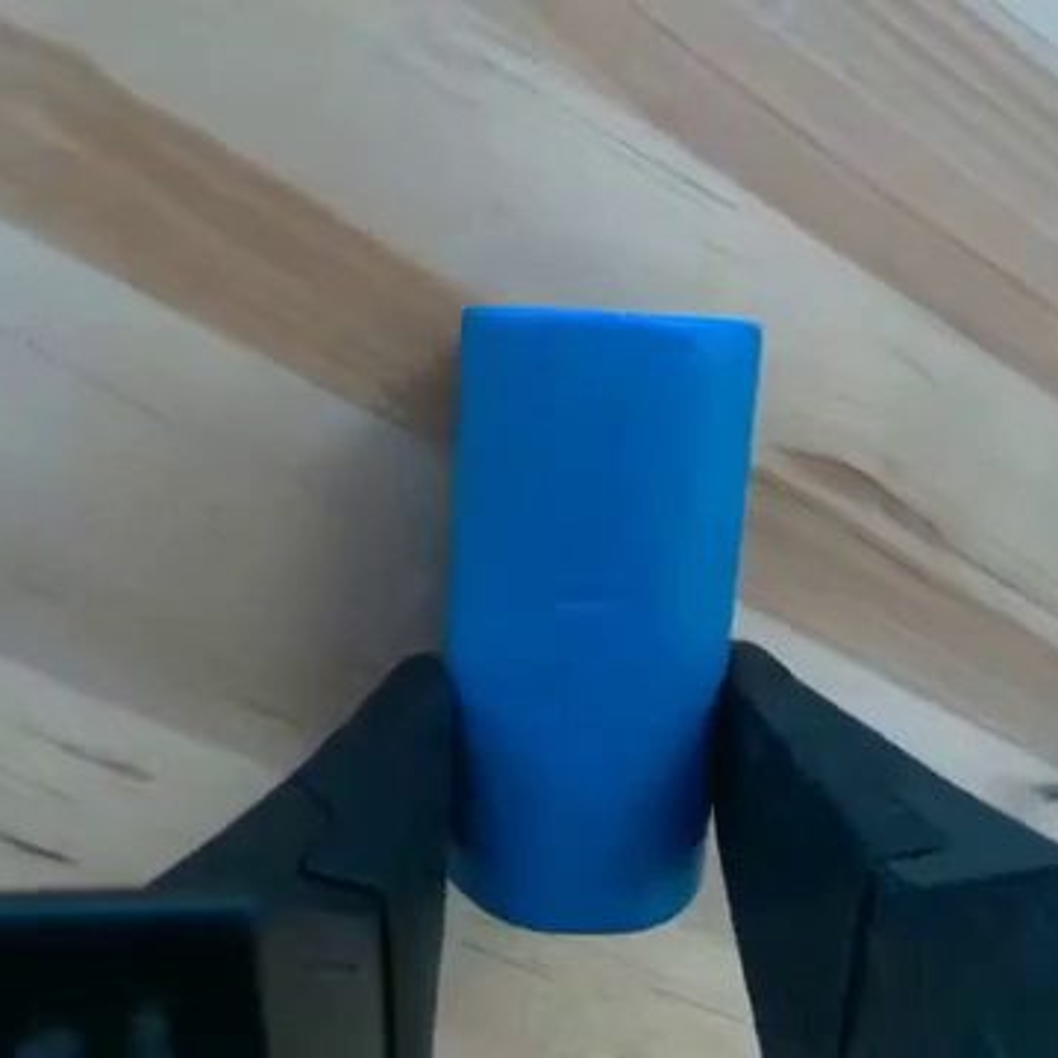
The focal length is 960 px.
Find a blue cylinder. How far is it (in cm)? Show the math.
Location: (609, 395)
Edge pixels: (576, 929), (612, 313)
Size in pixels = √((612 - 576)² + (929 - 313)²) = 617 px
Actual size ≈ 5.9 cm
Distance = focal length · actual size / size in pixels = 960 · 5.9 / 617 = 9.2 cm
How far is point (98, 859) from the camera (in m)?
0.114
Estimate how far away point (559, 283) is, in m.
0.111
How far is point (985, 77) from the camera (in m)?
0.116
